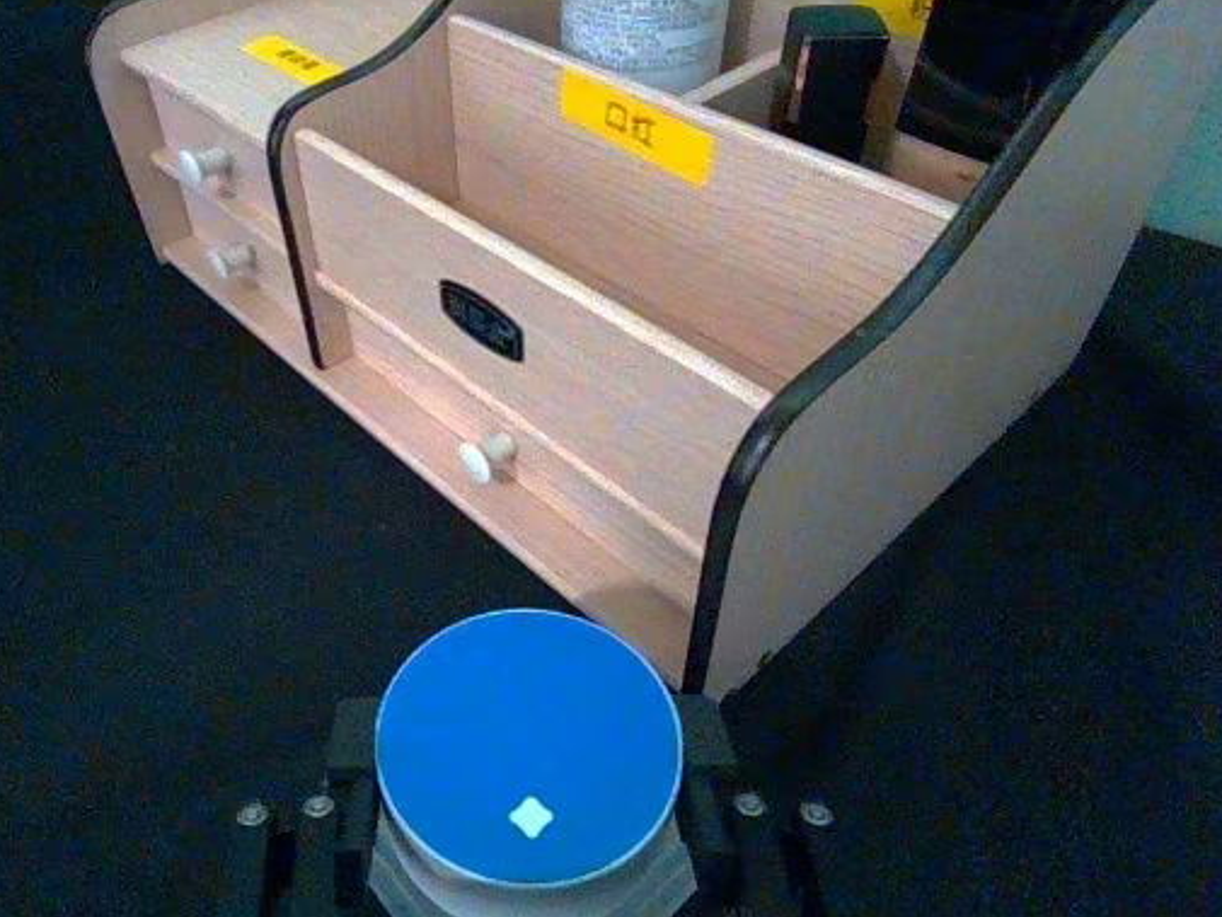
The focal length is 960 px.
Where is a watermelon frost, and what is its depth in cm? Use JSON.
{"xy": [531, 756], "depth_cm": 13.8}
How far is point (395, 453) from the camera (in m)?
0.297
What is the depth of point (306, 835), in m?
0.129
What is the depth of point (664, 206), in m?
0.244
